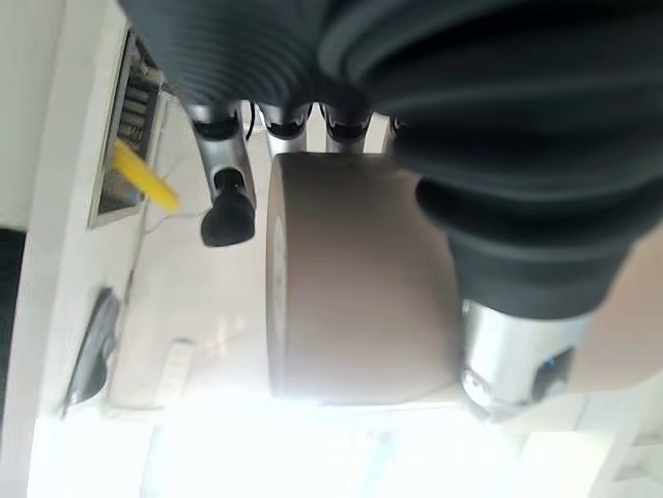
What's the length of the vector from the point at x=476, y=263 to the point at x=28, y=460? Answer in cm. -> around 62.0 centimetres
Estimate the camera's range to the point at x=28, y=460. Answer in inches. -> around 16.5 inches
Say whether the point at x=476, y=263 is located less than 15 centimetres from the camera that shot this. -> yes
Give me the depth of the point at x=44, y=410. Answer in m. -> around 0.449 metres
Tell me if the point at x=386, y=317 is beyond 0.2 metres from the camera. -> no
